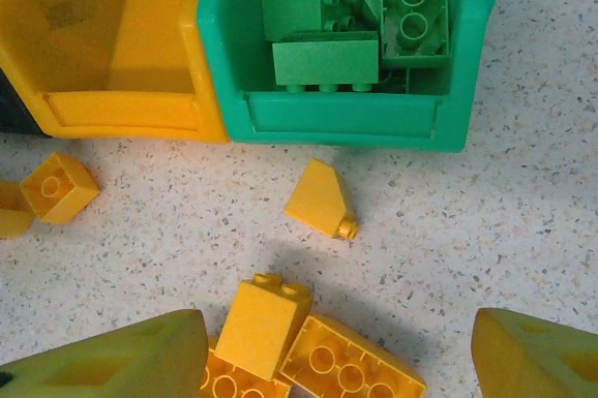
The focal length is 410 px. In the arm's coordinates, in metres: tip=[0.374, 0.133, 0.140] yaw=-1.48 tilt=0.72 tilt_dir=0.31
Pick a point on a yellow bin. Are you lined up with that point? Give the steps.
Yellow bin: pixel (101, 54)
Spot straight below the gripper: (384, 301)
Offset right in the image ≈ -0.178 m
Offset up in the image ≈ 0.158 m
Image right, in the arm's axes = (cos(yaw), sin(yaw)) = (cos(-1.48), sin(-1.48)) = (0.091, -0.996)
Image up, in the arm's axes = (-sin(yaw), cos(yaw)) = (0.996, 0.091)
Move = offset right × image right + offset up × image up = -0.178 × (0.091, -0.996) + 0.158 × (0.996, 0.091) = (0.141, 0.192) m
New position = tip + move = (0.374, 0.133) + (0.141, 0.192) = (0.515, 0.325) m
Distance to move = √(0.141² + 0.192²) = 0.238 m
Lined up (within 0.02 m)? 0.238 ≥ 0.02, so no
